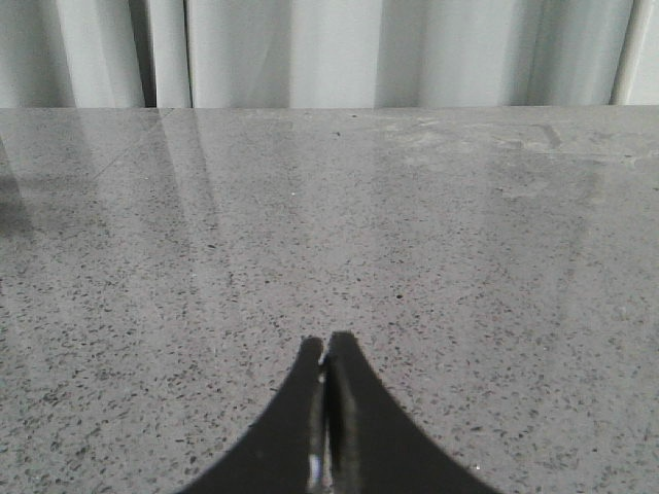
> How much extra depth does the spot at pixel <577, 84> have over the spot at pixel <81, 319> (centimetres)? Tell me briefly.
by 38.6 centimetres
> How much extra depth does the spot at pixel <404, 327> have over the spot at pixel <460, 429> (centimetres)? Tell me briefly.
by 5.6 centimetres
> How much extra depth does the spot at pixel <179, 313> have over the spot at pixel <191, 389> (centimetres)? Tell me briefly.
by 4.7 centimetres
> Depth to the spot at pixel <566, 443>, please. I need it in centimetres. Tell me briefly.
Looks like 19.1 centimetres.
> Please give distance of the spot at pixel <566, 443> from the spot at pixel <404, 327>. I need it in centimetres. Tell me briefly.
roughly 8.6 centimetres
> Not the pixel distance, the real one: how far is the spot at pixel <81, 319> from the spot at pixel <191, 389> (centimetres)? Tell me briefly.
roughly 8.3 centimetres
